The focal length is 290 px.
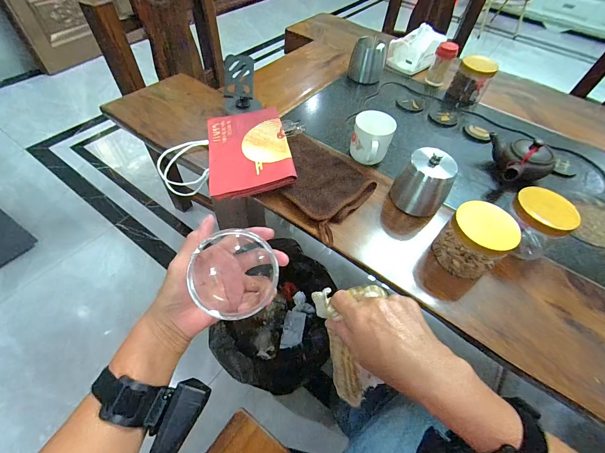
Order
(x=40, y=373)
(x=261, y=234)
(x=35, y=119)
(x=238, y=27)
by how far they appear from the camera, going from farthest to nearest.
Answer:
(x=238, y=27)
(x=35, y=119)
(x=40, y=373)
(x=261, y=234)

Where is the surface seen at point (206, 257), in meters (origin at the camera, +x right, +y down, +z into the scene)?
(-0.111, 0.036, 0.336)

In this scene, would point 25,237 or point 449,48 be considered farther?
point 25,237

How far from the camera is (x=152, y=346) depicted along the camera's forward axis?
29.7 cm

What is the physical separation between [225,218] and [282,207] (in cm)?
41.6

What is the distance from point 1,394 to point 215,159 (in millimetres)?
1034

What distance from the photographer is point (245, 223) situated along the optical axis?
0.777 metres

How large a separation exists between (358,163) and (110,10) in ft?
2.495

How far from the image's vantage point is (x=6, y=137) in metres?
1.458

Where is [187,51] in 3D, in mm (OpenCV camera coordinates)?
(-382, -582, 965)

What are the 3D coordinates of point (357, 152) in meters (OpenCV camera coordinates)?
(0.102, -0.138, 0.541)

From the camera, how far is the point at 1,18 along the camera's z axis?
1.617 meters

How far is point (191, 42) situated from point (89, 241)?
865mm

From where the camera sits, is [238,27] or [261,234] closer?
[261,234]

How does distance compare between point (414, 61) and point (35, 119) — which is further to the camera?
point (35, 119)

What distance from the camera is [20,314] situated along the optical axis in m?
1.006

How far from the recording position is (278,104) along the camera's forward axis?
0.662m

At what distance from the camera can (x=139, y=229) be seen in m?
1.256

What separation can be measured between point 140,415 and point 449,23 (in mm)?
1736

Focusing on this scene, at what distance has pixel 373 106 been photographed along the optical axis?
0.672 meters

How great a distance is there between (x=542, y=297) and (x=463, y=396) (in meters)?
0.278

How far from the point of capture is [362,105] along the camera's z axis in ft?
2.217

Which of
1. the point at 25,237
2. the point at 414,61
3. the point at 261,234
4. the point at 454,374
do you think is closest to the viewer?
the point at 454,374
